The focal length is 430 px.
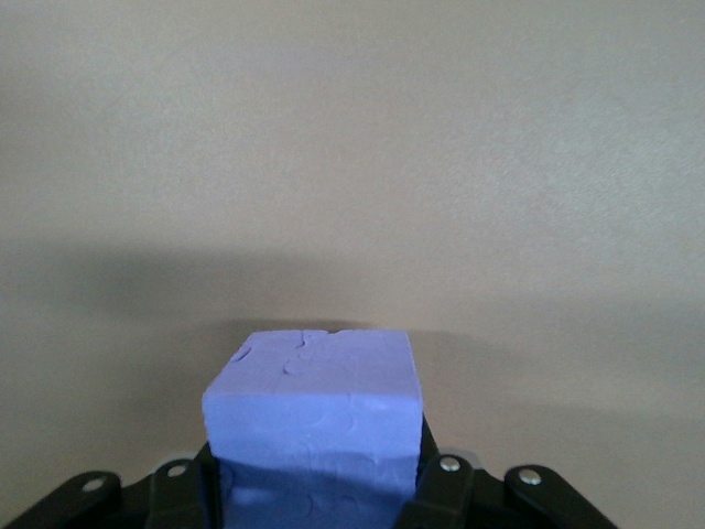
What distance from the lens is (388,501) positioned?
119mm

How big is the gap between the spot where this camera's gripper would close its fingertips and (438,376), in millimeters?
67

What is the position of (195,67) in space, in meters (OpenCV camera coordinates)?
(-0.074, -0.092, 0.197)

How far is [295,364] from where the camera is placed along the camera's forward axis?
137mm

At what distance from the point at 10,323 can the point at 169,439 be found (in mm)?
102

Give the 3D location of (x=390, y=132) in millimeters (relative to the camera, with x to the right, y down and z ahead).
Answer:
(16, -62, 197)

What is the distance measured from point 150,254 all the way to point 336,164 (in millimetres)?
102

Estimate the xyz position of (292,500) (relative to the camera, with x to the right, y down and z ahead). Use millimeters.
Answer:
(-18, 66, 119)

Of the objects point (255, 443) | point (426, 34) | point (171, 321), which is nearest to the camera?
point (255, 443)

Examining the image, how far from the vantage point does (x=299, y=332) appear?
0.555 feet

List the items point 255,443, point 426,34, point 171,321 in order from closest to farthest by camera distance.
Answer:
point 255,443, point 426,34, point 171,321

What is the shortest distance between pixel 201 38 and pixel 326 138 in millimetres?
74

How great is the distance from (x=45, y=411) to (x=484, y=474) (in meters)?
0.227

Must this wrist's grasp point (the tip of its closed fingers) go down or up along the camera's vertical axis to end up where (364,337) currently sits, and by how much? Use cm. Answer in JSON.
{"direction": "up", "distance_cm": 3.3}

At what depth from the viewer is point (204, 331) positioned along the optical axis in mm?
212

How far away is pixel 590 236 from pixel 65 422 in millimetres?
281

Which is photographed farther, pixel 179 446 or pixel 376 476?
pixel 179 446

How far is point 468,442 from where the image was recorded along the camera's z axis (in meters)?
0.209

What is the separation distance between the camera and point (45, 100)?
20.3cm

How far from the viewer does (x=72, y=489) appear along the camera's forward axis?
10.2 cm

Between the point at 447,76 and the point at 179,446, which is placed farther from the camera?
the point at 179,446

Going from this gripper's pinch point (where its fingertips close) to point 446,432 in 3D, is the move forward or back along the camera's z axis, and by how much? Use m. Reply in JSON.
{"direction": "forward", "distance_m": 0.045}

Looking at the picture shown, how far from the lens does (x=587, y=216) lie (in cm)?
19.5

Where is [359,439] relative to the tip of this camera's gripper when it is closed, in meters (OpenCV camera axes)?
(0.012, -0.013, -0.048)

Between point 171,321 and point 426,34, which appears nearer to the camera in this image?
point 426,34

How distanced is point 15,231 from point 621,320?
0.980 feet

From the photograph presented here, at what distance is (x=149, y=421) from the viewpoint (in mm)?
220
